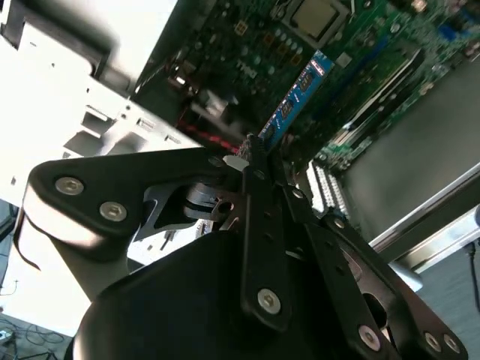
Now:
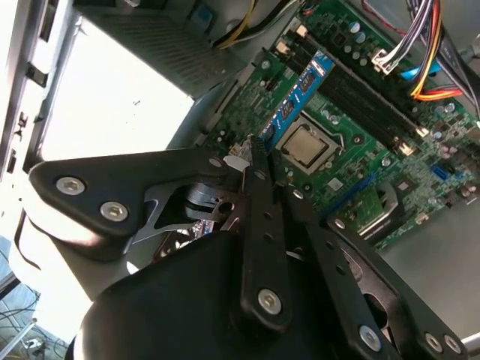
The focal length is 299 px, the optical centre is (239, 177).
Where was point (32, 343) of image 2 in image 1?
[1, 334]
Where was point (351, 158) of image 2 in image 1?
[360, 27]
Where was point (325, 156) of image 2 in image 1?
[335, 26]
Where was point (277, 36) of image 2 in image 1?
out of view
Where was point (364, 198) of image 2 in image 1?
[378, 61]
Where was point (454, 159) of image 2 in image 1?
[462, 14]
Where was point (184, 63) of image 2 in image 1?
out of view
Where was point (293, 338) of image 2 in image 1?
on the gripper
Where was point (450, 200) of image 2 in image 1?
[454, 62]
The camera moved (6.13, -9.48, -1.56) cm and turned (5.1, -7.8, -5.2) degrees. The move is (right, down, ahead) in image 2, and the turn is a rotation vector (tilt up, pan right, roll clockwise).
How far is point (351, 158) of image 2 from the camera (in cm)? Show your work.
In image 1: (360, 27)
Lens distortion: small
With the camera's turn undone = (360, 27) rotated by (-5.1, 7.8, 5.2) degrees = (417, 63)
Disparity in y = 63 - 158 = -95 px
Pixels from centre = 63 - 177 = -114 px
Depth = (focal length · move down - pixels from centre · move ahead) / disparity = (299 · (-9.48) - (-114) · (-1.56)) / (-95) = (-2834.52 - 177.84) / (-95) = -3012.36 / (-95) = 31.7 cm
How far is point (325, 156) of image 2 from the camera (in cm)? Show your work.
In image 1: (335, 26)
Lens distortion: small
With the camera's turn undone = (335, 26) rotated by (-5.1, 7.8, 5.2) degrees = (390, 62)
Disparity in y = 62 - 156 = -94 px
Pixels from centre = 62 - 177 = -115 px
Depth = (focal length · move down - pixels from centre · move ahead) / disparity = (299 · (-9.48) - (-115) · (-1.56)) / (-94) = (-2834.52 - 179.4) / (-94) = -3013.92 / (-94) = 32.1 cm
